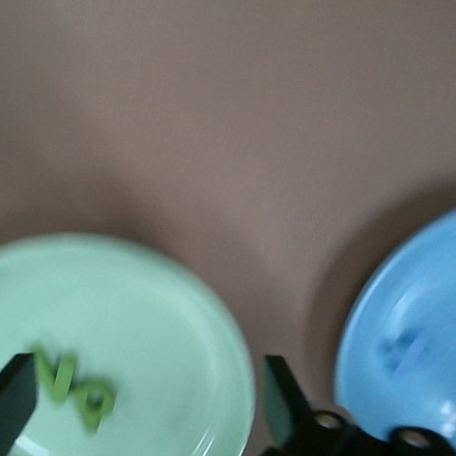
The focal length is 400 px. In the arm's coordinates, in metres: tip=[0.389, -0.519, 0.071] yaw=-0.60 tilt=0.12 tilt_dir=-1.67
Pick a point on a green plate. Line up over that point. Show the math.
Green plate: pixel (144, 328)
Where the gripper would land: (149, 311)
Offset right in the image ≈ -0.003 m
Offset up in the image ≈ -0.011 m
Image right, in the arm's axes = (cos(yaw), sin(yaw)) = (cos(-0.60), sin(-0.60)) = (0.825, -0.565)
Image up, in the arm's axes = (-sin(yaw), cos(yaw)) = (0.565, 0.825)
Move = offset right × image right + offset up × image up = -0.003 × (0.825, -0.565) + (-0.011) × (0.565, 0.825) = (-0.009, -0.007) m
Target = tip + move = (0.389, -0.519) + (-0.009, -0.007) = (0.380, -0.526) m
Distance to move = √((-0.009)² + (-0.007)²) = 0.011 m
Lined up already (within 0.02 m)? 0.011 < 0.02, so yes
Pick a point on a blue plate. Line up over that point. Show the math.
Blue plate: pixel (421, 355)
Where the gripper would land: (149, 311)
Offset right in the image ≈ 0.166 m
Offset up in the image ≈ -0.034 m
Image right, in the arm's axes = (cos(yaw), sin(yaw)) = (cos(-0.60), sin(-0.60)) = (0.825, -0.565)
Image up, in the arm's axes = (-sin(yaw), cos(yaw)) = (0.565, 0.825)
Move = offset right × image right + offset up × image up = 0.166 × (0.825, -0.565) + (-0.034) × (0.565, 0.825) = (0.118, -0.122) m
Target = tip + move = (0.389, -0.519) + (0.118, -0.122) = (0.507, -0.641) m
Distance to move = √(0.118² + (-0.122)²) = 0.170 m
Lined up already (within 0.02 m)? 0.170 ≥ 0.02, so no
